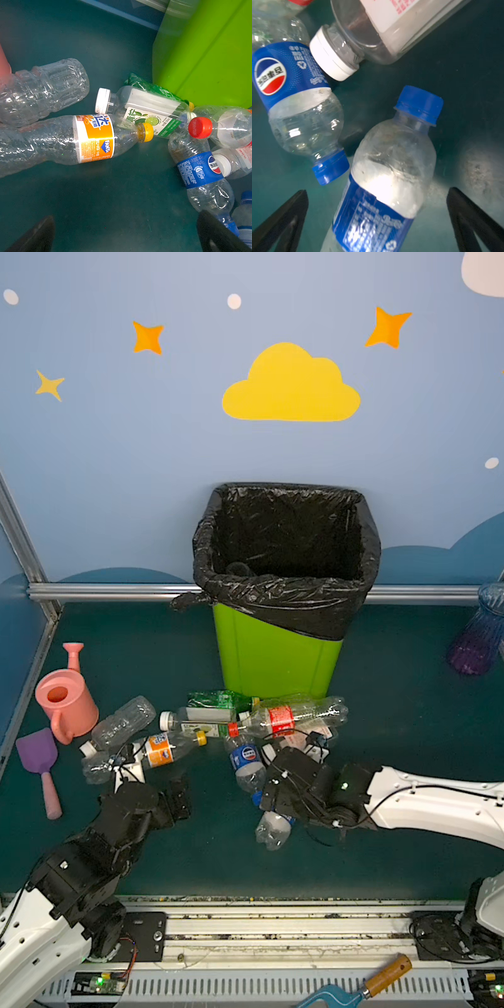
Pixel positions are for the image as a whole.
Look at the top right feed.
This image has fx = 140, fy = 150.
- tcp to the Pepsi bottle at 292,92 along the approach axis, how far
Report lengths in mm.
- around 44 mm
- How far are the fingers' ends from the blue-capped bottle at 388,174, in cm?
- around 2.4 cm
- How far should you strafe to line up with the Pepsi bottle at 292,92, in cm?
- 6.1 cm to the left
